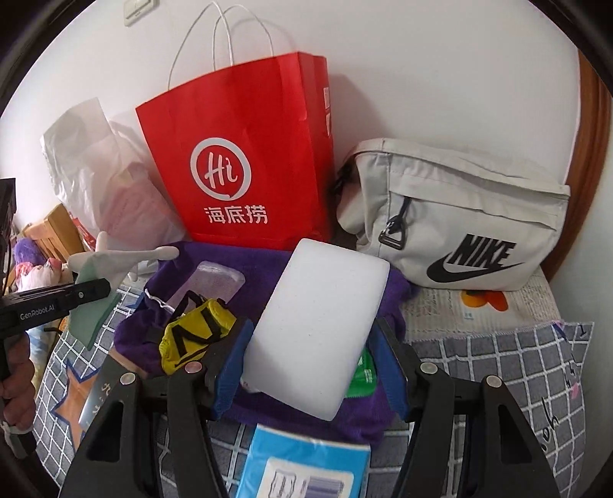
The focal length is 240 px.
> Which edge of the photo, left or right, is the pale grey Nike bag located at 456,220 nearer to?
right
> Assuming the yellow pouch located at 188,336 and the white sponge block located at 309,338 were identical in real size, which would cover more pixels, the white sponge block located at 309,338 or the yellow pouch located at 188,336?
the white sponge block
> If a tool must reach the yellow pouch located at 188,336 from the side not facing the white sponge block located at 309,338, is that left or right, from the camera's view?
left
